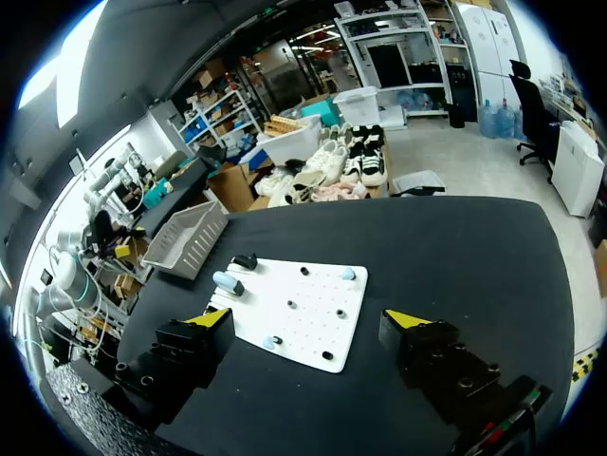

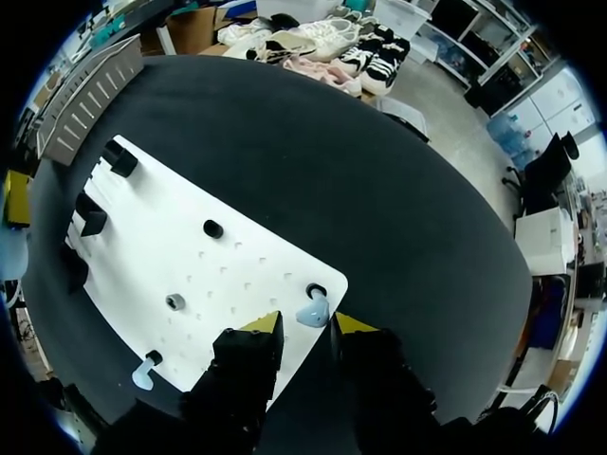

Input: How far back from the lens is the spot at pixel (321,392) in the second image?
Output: ~12.7 cm
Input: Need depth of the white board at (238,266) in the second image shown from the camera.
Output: ~12.8 cm
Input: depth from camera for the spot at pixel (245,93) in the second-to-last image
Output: ~264.9 cm
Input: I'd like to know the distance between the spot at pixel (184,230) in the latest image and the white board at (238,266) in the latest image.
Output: ~5.1 cm
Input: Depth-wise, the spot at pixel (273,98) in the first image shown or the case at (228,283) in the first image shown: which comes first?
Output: the case at (228,283) in the first image shown
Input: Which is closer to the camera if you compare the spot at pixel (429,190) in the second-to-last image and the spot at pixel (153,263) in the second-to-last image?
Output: the spot at pixel (153,263) in the second-to-last image
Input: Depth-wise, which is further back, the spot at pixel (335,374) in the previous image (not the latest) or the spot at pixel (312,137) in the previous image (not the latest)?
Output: the spot at pixel (312,137) in the previous image (not the latest)
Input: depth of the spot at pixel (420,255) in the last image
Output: ~15.5 cm
